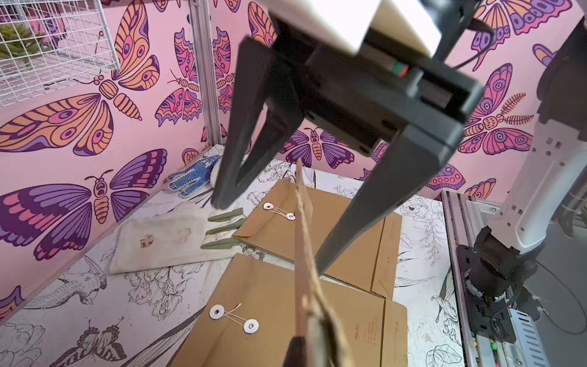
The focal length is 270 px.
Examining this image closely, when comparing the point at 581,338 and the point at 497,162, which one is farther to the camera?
the point at 497,162

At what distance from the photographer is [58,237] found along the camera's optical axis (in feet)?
1.738

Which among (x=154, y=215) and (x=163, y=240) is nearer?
(x=163, y=240)

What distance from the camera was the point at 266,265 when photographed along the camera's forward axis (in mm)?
546

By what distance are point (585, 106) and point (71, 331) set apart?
740mm

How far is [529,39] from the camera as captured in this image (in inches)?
21.88

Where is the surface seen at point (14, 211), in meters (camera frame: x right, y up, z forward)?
(-0.441, -0.043, 0.458)

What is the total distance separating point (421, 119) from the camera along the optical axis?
10.7 cm

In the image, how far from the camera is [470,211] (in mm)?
710

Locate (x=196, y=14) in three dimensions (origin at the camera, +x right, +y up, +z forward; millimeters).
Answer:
(-249, 406, 747)

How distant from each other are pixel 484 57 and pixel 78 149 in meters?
0.851

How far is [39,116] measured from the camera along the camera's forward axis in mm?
472

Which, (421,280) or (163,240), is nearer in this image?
(421,280)

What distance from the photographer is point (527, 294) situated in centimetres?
51.8

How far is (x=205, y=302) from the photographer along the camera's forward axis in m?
0.482

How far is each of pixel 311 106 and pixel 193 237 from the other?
19.84 inches

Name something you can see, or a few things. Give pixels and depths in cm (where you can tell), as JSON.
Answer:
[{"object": "white cloth", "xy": [159, 238], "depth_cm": 58.4}, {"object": "blue glove", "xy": [193, 173], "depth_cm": 74.9}, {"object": "bag", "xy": [305, 252]}]

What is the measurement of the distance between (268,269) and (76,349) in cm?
30.8
